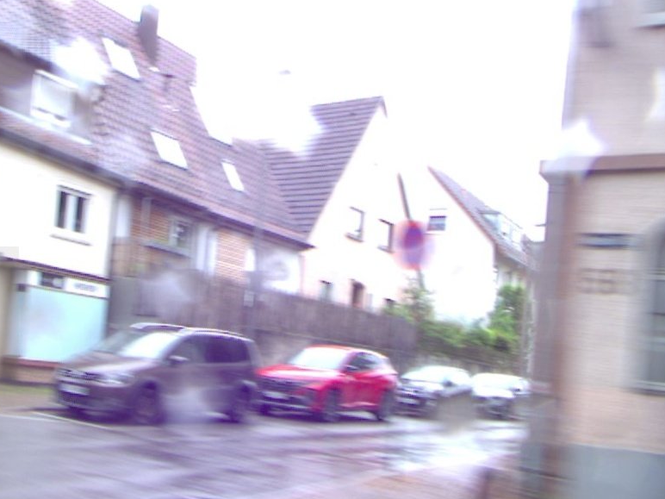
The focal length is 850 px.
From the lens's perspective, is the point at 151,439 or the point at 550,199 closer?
the point at 550,199

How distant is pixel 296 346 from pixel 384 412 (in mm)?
3690

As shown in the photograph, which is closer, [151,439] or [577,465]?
[577,465]

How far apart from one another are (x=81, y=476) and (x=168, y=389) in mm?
5807

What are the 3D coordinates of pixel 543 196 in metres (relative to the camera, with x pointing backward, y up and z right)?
(-9.20, 0.50, 2.14)

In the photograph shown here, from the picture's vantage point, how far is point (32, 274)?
62.2 ft

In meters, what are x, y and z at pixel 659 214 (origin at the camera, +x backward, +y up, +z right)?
(-8.70, 0.29, 3.09)

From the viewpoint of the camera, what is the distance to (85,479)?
804 cm

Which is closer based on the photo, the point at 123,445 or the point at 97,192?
the point at 123,445

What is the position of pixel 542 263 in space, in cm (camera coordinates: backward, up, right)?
(-906, -16, 211)

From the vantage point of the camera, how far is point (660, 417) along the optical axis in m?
8.36

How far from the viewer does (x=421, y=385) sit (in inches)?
936

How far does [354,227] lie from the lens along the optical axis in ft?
119

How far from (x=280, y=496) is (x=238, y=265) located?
18.3 metres

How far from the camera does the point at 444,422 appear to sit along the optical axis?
908 inches

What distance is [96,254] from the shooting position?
2132 centimetres

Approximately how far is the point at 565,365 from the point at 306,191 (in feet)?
84.1

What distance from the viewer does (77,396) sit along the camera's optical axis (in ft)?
43.4

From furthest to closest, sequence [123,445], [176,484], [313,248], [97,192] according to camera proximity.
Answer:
[313,248] → [97,192] → [123,445] → [176,484]

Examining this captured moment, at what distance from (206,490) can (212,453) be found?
2.79 metres

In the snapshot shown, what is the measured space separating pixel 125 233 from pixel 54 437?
1188 cm

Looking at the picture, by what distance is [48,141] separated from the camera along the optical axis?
2010cm

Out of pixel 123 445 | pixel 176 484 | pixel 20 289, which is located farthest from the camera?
pixel 20 289
